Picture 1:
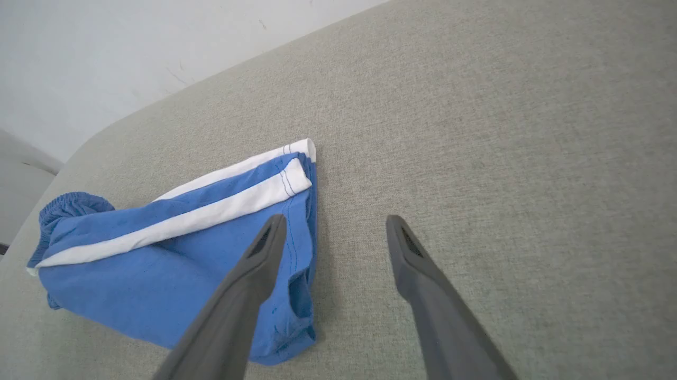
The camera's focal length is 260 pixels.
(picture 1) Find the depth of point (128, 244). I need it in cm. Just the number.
19.1
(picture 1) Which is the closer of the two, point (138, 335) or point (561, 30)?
point (138, 335)
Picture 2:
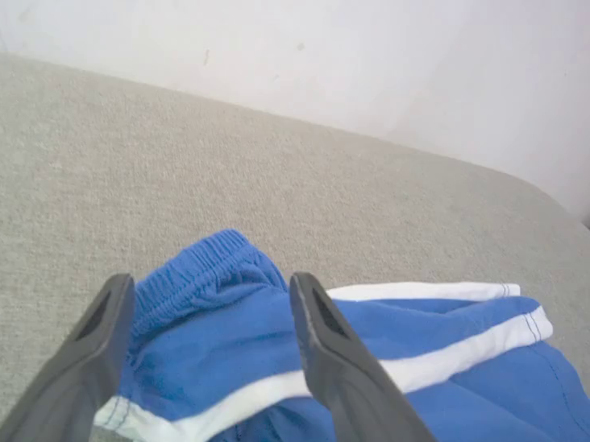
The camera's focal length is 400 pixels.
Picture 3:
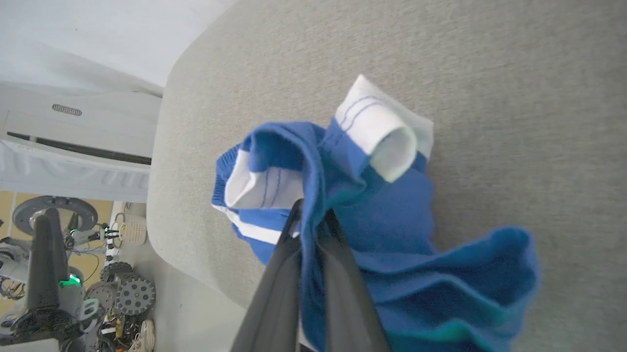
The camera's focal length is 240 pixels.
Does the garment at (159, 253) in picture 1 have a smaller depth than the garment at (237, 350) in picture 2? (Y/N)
N
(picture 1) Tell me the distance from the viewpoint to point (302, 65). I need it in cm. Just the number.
30.5
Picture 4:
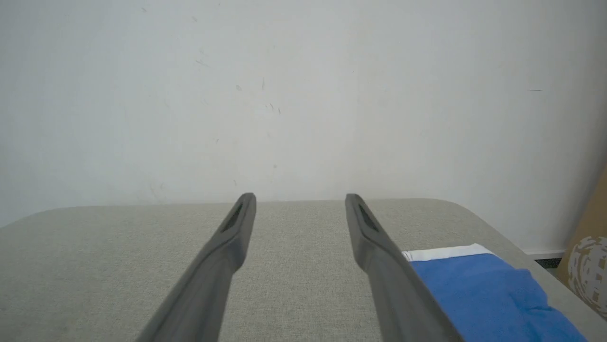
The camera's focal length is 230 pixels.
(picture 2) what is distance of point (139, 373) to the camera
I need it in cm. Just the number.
13.6
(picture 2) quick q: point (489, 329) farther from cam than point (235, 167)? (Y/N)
N
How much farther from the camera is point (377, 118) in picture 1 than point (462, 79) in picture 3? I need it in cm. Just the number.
6.5
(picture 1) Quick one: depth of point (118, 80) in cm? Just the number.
63.3
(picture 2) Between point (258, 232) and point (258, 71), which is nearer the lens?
point (258, 232)
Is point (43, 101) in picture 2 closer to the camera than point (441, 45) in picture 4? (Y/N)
Y
